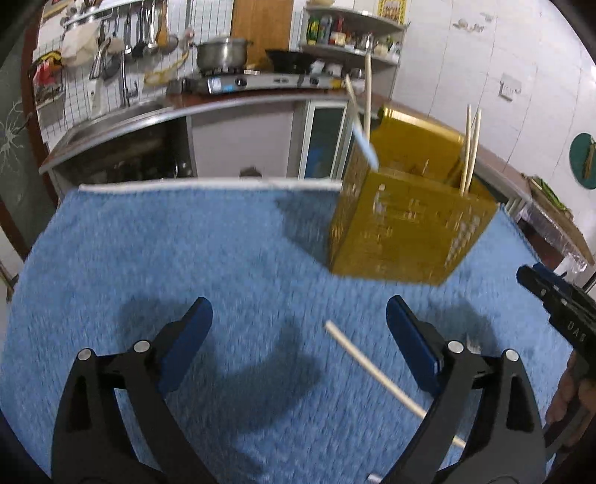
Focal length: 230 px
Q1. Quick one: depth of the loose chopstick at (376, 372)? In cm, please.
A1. The camera is 16.7 cm from the loose chopstick at (376, 372).

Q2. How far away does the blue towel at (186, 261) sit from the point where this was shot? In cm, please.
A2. The camera is 22.7 cm from the blue towel at (186, 261).

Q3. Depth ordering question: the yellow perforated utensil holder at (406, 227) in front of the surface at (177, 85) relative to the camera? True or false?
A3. true

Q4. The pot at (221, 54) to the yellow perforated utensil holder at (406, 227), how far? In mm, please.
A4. Around 1050 mm.

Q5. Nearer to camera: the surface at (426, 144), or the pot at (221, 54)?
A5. The surface at (426, 144) is nearer.

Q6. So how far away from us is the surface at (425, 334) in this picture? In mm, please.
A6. It's 76 mm away.

